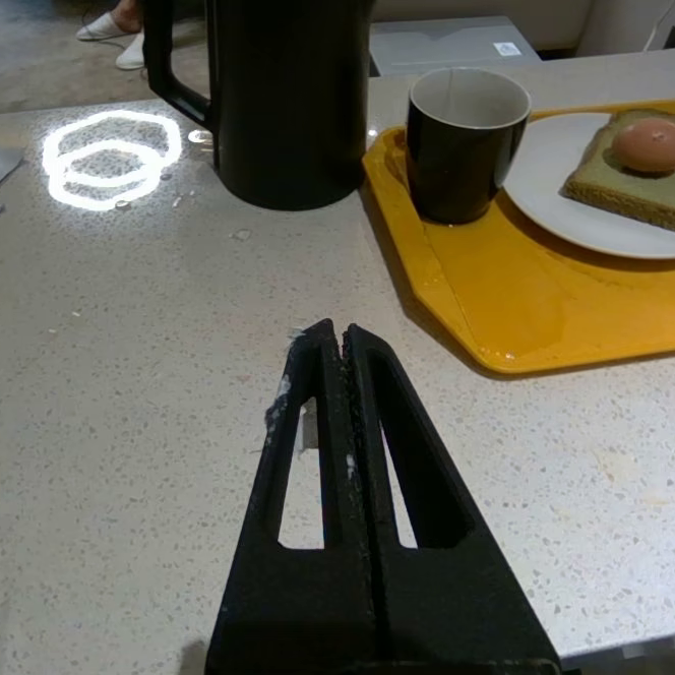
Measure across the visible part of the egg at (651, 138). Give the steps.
Actual size ≈ 4.3 cm
Edges: (651, 118), (651, 172)
Size in pixels = 172 - 118 = 54 px
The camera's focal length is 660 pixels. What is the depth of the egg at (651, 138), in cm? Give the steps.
Distance from the camera = focal length * actual size / size in pixels = 660 * 4.3 / 54 = 52.6 cm
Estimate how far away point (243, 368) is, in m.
0.45
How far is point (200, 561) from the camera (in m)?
0.37
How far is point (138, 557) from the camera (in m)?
0.37
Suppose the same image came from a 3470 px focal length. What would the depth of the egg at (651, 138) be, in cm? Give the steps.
Distance from the camera = focal length * actual size / size in pixels = 3470 * 4.3 / 54 = 276.3 cm
